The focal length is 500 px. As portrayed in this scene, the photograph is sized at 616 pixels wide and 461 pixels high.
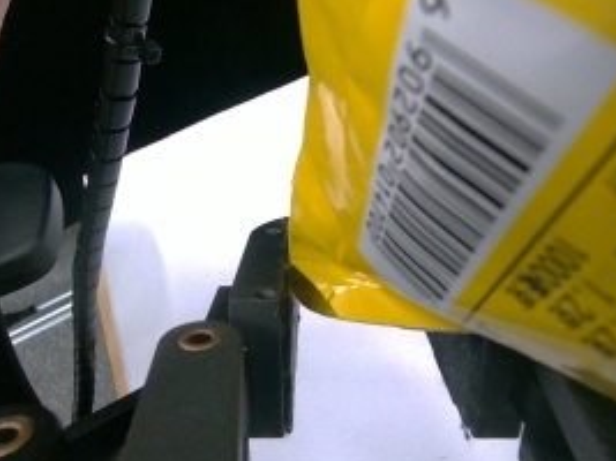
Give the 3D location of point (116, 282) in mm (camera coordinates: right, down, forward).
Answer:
(-108, 29, 286)

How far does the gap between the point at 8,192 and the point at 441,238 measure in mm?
243

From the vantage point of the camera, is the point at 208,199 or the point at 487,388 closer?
the point at 487,388

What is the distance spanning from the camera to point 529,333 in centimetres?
7.0

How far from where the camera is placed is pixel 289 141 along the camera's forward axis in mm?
332

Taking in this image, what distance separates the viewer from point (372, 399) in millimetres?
206

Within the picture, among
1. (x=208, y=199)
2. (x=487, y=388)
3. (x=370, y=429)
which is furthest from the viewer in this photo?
(x=208, y=199)

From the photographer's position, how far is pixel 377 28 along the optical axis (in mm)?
62

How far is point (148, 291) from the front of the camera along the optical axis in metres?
0.276

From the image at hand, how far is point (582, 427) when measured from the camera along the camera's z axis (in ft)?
0.184

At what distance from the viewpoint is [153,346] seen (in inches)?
9.88

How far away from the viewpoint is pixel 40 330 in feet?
3.793

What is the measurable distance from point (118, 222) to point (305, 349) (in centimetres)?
16.0

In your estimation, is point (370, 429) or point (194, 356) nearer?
point (194, 356)

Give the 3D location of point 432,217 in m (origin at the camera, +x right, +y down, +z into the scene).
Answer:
(0.018, -0.002, 0.073)

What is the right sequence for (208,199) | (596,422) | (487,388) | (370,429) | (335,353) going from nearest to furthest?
1. (596,422)
2. (487,388)
3. (370,429)
4. (335,353)
5. (208,199)

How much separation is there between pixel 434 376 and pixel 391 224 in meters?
0.144

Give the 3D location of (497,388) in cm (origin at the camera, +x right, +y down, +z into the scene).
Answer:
(3.1, 2.5, 8.0)

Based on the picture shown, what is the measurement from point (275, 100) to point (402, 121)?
0.314 meters

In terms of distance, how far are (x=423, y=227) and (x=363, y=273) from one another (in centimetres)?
2.8

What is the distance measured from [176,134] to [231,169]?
2.68 inches

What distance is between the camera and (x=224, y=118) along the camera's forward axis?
1.208ft

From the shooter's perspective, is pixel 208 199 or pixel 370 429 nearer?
pixel 370 429
